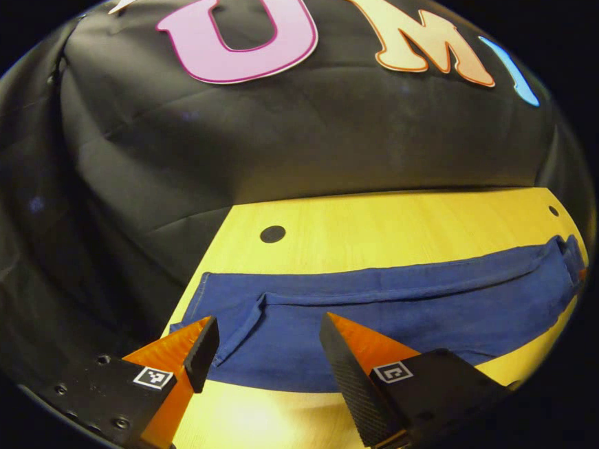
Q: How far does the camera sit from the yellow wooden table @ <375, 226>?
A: ~41.4 centimeters
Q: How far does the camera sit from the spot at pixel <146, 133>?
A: ~39.0 centimeters
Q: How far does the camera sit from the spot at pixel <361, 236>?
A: ~39.8 centimeters
